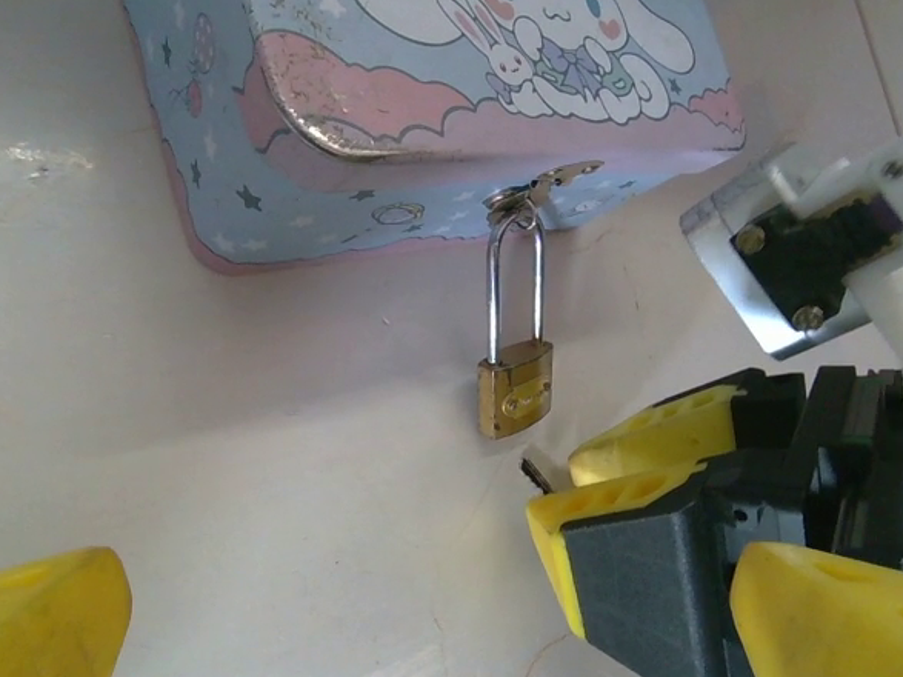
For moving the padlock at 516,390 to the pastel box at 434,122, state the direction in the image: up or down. up
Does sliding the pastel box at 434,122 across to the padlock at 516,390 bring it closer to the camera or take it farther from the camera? farther
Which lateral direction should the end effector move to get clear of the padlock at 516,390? left
